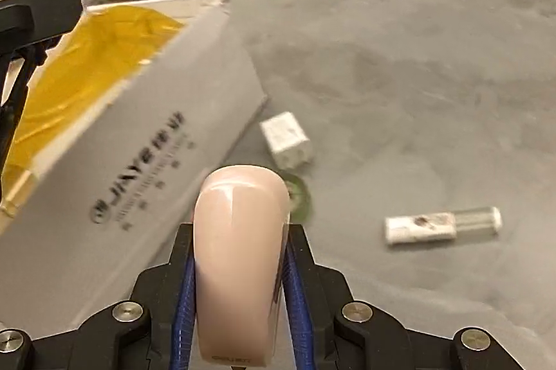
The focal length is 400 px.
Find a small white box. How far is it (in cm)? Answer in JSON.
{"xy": [284, 137], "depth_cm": 32.2}
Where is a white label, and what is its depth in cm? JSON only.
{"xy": [441, 225], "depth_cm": 23.2}
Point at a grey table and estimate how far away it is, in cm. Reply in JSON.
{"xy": [531, 106], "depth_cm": 27.3}
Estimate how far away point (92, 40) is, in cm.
46.8
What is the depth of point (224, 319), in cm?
9.7
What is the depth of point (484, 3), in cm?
38.9
